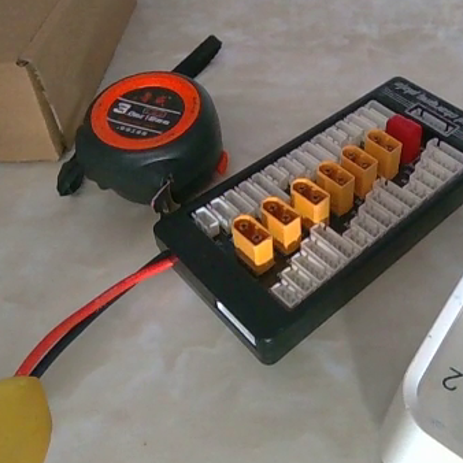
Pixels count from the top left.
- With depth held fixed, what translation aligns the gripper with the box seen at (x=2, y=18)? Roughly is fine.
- 14 centimetres left, 4 centimetres up
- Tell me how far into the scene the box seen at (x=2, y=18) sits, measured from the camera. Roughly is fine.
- 24 centimetres
